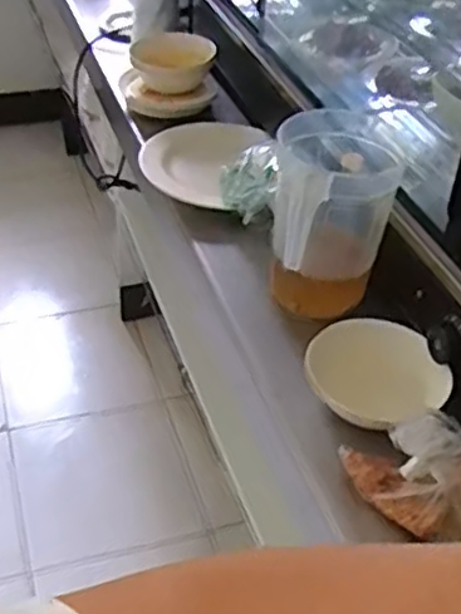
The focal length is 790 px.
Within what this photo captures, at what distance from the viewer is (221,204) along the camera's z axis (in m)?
1.085

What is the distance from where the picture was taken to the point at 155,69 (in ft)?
4.394

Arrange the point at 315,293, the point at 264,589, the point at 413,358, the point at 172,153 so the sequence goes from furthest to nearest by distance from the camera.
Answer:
1. the point at 172,153
2. the point at 315,293
3. the point at 413,358
4. the point at 264,589

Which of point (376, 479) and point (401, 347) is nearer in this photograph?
point (376, 479)

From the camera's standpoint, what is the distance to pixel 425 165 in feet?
3.461

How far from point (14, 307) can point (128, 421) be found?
589mm

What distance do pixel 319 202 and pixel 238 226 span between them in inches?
10.43

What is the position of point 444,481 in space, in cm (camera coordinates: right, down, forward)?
(18.6, 15.3, 71.2)

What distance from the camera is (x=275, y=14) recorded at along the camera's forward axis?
1.489 metres

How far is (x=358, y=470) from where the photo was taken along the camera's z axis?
74.1 cm

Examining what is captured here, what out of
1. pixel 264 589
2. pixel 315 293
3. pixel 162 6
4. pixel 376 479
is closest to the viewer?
pixel 264 589

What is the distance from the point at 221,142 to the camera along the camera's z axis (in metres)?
1.231

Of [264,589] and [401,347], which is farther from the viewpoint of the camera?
[401,347]

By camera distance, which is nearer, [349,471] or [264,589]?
[264,589]

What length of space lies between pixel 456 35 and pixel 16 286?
1.586 meters

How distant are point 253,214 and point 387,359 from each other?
11.71 inches

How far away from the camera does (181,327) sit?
7.142 ft

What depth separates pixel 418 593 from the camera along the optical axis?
36.0 centimetres

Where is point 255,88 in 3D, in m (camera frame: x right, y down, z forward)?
(0.043, -0.391, 1.405)

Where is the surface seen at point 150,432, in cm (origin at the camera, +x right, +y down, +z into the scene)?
(-20.8, 32.2, 201.5)

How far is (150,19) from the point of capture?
5.037 feet

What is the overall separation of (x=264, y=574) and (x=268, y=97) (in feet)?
3.875

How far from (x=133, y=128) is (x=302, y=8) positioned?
395 millimetres
